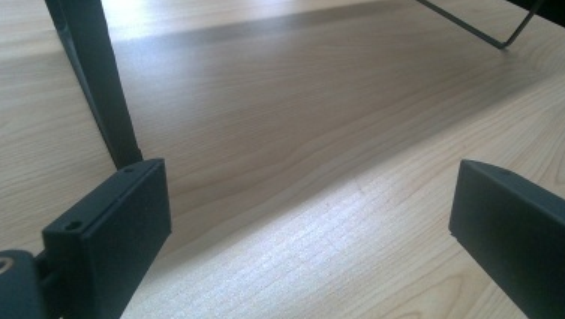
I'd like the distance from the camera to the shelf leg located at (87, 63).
0.121 m
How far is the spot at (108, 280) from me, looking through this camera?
0.066 m
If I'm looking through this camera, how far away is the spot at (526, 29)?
0.417 m
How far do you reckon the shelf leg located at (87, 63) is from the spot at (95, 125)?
0.098 m
